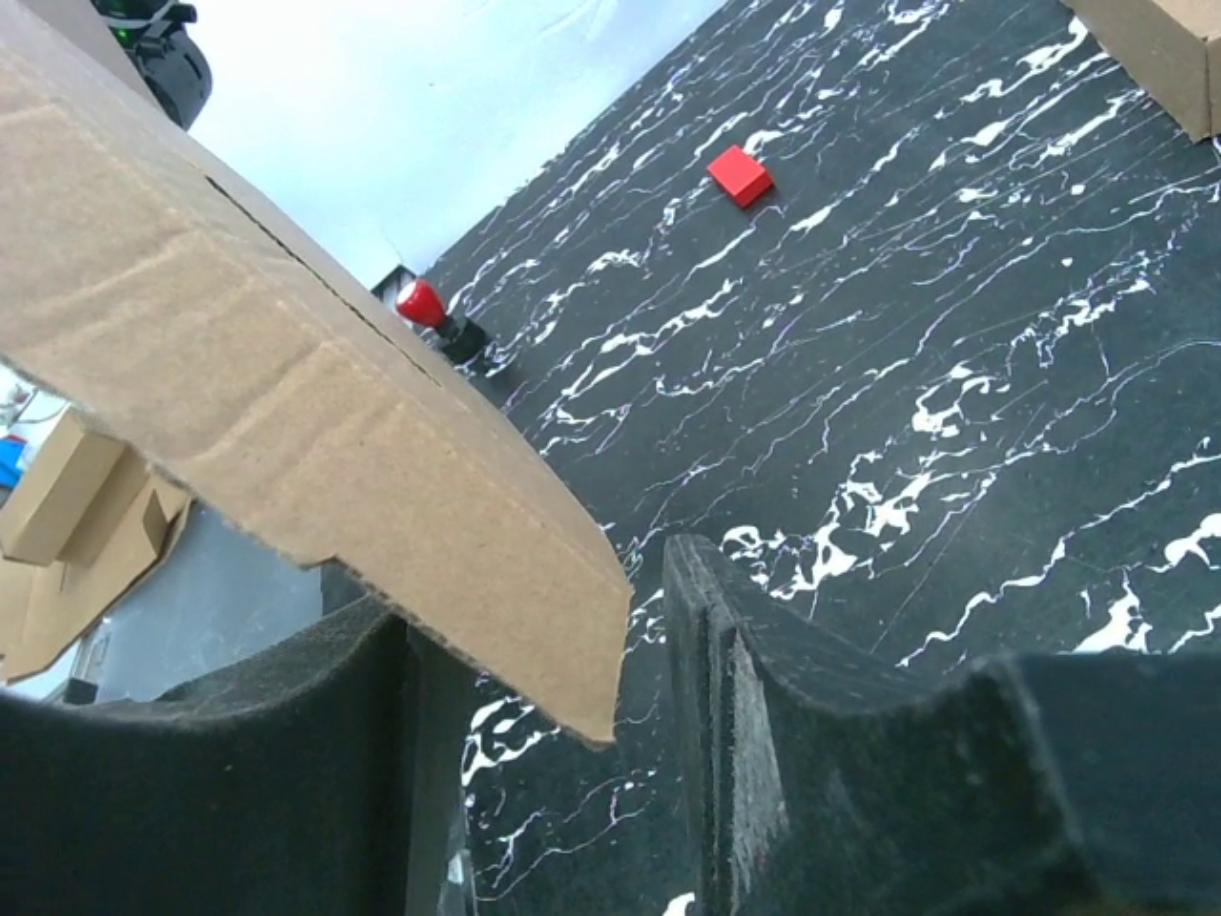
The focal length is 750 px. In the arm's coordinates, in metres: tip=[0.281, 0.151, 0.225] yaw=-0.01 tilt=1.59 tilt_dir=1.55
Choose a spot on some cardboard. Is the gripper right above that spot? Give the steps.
Cardboard: at (166, 300)
Where the gripper would land: (902, 808)
Error right in the image ≈ 0.007 m (measured in the arm's xy plane; from this camera angle, the point appears left of the landing spot)
Error up in the image ≈ -0.016 m (measured in the arm's xy plane; from this camera angle, the point appears above the landing spot)
Image right, in the arm's axes = (cos(yaw), sin(yaw)) = (cos(-0.01), sin(-0.01)) = (1.000, -0.010)
Image up, in the arm's axes = (-sin(yaw), cos(yaw)) = (0.010, 1.000)
Move = error right × image right + error up × image up = 0.007 × (1.000, -0.010) + (-0.016) × (0.010, 1.000) = (0.007, -0.016) m
New position = tip + move = (0.281, 0.151) + (0.007, -0.016) = (0.288, 0.135) m
Length of the move = √(0.007² + (-0.016)²) = 0.017 m
Lined up (within 0.02 m)? 0.017 < 0.02, so yes
